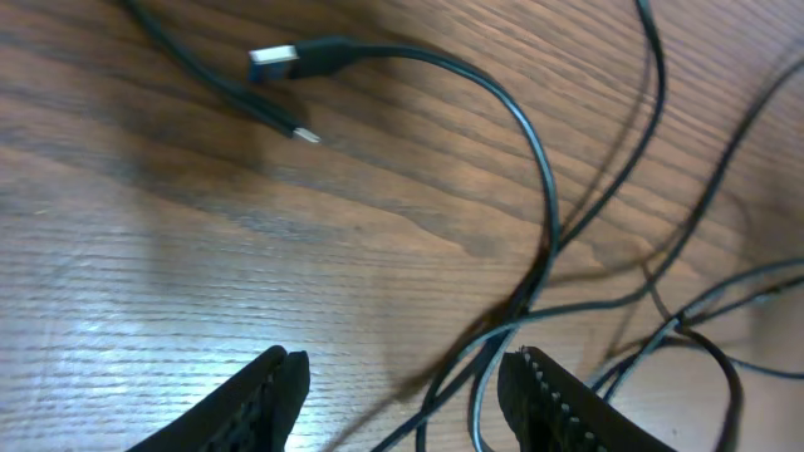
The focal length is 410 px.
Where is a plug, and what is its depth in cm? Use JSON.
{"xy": [317, 57], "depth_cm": 13.6}
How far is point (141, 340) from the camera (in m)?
0.13
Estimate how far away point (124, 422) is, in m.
0.13
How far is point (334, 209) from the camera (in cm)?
15.1
